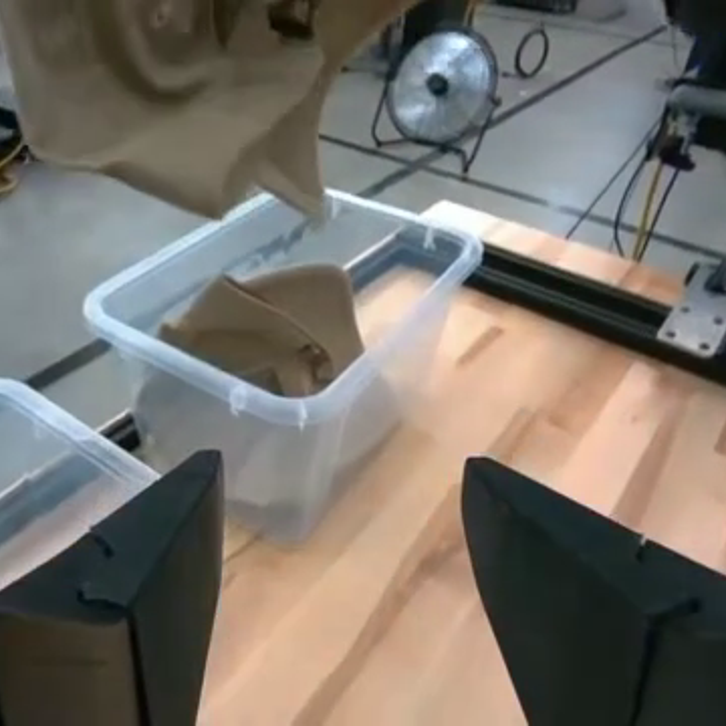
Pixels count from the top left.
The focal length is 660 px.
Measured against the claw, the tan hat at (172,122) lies left.
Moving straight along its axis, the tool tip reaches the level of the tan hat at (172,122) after 22 cm.
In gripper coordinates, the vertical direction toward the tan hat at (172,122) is up.
